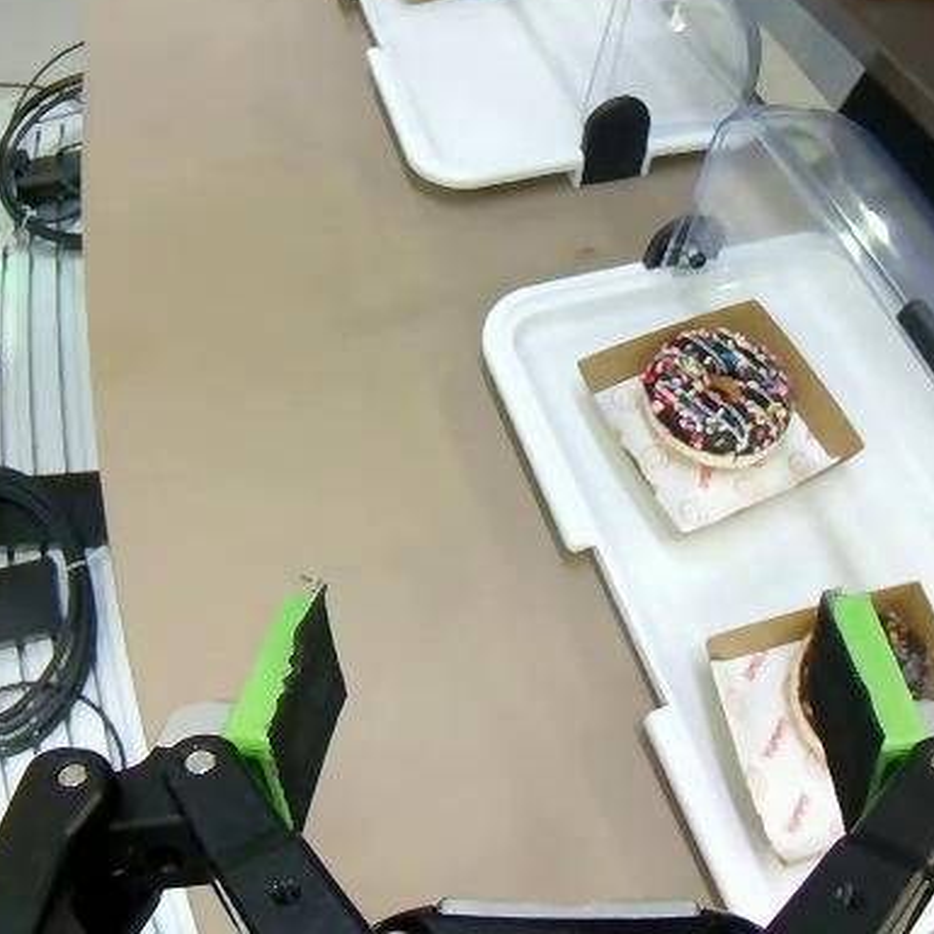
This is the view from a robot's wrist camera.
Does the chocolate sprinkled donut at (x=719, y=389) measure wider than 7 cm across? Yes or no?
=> yes
